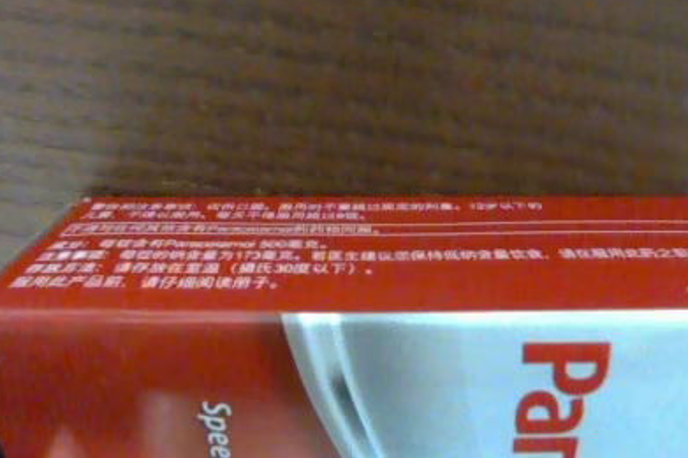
> To have my jaws aim straight at the red-and-silver box located at (264,361), which way in my camera view: up or down?
[1] down
[2] up
2
> What's the horizontal offset of the red-and-silver box located at (264,361) from the tool tip in this view?
Left 0.4 inches
